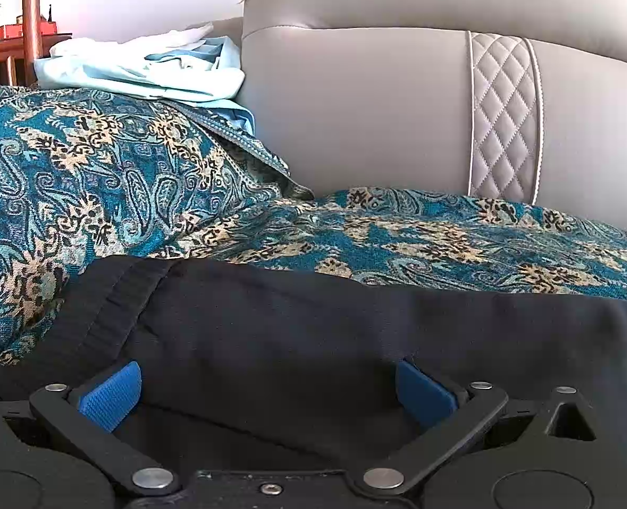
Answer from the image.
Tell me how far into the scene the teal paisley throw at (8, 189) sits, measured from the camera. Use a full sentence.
The depth of the teal paisley throw at (8, 189) is 21.2 cm.
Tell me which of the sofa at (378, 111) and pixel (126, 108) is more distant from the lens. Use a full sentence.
In terms of distance to the camera, between the sofa at (378, 111) and pixel (126, 108) the larger belongs to the sofa at (378, 111).
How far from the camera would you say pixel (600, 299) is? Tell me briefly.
The depth of pixel (600, 299) is 15.9 cm.
